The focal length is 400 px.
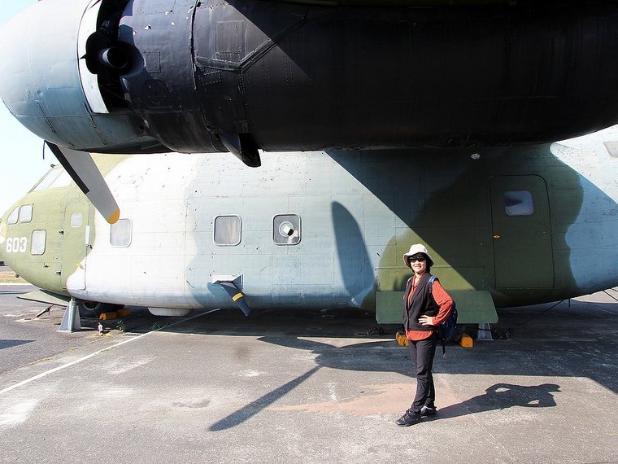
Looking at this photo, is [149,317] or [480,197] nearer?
[480,197]

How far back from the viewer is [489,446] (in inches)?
139

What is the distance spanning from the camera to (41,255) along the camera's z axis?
8765mm

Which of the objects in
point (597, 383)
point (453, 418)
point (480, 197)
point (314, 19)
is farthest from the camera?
point (480, 197)

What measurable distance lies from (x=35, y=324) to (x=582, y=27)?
11636mm

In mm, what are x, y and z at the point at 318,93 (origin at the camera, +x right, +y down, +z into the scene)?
(83, -1216, 3509)

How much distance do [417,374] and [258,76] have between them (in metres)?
3.21

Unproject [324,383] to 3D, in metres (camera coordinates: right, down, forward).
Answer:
(0.20, 1.97, 5.21)

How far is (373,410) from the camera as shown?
14.3 feet

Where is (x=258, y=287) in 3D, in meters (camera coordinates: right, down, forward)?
(-0.89, 0.99, 7.13)

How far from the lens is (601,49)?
3.23 meters

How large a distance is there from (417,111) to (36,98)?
3783mm

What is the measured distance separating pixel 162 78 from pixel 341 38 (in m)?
1.65

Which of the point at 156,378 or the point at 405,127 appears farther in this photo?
the point at 156,378

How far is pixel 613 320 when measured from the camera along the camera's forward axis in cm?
882

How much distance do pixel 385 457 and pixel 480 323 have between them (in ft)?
12.1

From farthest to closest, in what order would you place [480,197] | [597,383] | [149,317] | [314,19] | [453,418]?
1. [149,317]
2. [480,197]
3. [597,383]
4. [453,418]
5. [314,19]

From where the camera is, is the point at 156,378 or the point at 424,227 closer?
the point at 156,378

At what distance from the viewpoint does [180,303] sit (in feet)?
24.9

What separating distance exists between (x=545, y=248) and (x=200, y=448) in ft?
19.3

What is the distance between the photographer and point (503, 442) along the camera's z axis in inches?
141

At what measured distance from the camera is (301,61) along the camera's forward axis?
3415 mm

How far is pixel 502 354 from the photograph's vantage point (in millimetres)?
6160
